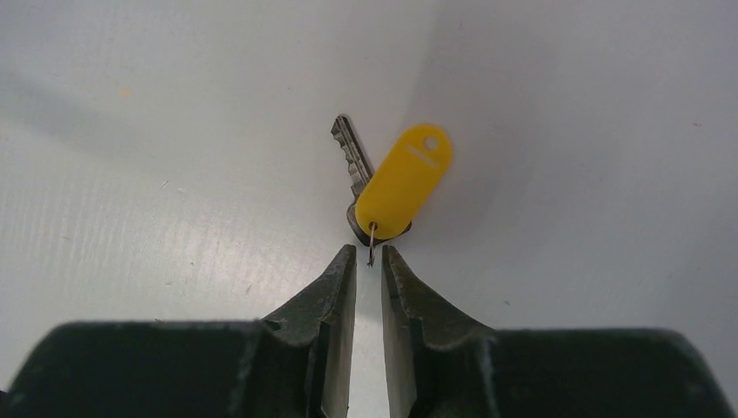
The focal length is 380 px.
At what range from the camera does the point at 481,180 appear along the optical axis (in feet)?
0.48

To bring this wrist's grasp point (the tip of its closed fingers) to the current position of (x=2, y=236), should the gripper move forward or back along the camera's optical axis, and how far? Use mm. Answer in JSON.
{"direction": "forward", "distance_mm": 21}

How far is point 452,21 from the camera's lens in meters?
0.14

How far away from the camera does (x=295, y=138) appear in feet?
0.49

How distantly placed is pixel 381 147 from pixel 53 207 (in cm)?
14.9

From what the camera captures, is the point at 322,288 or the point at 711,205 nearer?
the point at 322,288

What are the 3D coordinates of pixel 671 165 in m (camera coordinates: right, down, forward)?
(0.111, -0.016, 0.138)

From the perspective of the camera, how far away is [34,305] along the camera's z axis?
0.17 meters

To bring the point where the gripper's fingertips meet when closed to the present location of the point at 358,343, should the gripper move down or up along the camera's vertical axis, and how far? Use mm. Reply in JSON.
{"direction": "down", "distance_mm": 41}

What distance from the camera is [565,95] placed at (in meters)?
0.14

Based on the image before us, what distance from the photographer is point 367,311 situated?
15.9cm

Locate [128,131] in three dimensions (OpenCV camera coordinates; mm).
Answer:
(-103, -33, 157)

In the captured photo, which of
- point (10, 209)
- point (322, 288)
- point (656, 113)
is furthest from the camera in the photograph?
point (10, 209)

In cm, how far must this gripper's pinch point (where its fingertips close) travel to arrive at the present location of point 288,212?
3.7

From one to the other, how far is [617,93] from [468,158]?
0.06 metres

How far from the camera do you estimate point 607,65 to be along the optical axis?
0.14 metres

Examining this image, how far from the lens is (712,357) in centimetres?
14.7

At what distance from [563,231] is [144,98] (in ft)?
0.58

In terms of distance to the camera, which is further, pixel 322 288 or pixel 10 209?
pixel 10 209

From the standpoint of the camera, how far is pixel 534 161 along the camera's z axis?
143 millimetres

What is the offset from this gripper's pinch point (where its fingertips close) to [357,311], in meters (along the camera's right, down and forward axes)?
(-0.005, 0.026, 0.010)

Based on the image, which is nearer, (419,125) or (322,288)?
(322,288)

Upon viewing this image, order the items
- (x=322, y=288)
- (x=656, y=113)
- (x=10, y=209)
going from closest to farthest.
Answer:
(x=322, y=288)
(x=656, y=113)
(x=10, y=209)

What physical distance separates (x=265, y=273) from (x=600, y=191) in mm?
139

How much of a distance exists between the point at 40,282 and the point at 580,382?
224mm

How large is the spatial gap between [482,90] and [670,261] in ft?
0.32

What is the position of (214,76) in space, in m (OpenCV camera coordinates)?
(-0.064, -0.053, 0.150)
